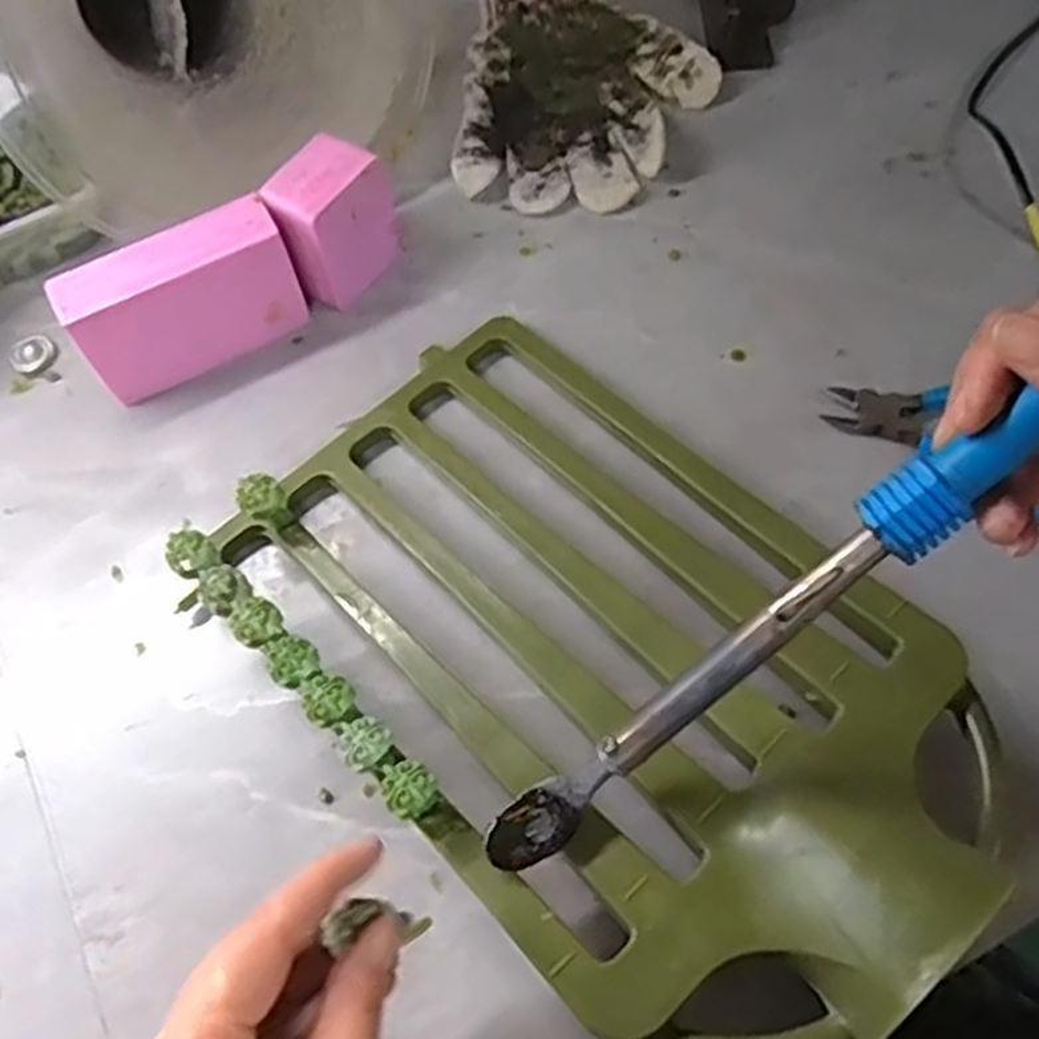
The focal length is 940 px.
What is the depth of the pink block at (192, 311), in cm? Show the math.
Endpoints: (75, 346), (289, 255)
Actual size: about 11.7 cm
Size in pixels = sqrt((289 - 75)^2 + (346 - 255)^2) = 233 px
Distance from the camera = focal length * actual size / size in pixels = 940 * 11.7 / 233 = 47.2 cm
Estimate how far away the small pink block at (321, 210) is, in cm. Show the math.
Endpoints: (305, 145), (370, 284)
Actual size: about 8.1 cm
Size in pixels = sqrt((370 - 305)^2 + (284 - 145)^2) = 153 px
Distance from the camera = focal length * actual size / size in pixels = 940 * 8.1 / 153 = 49.8 cm
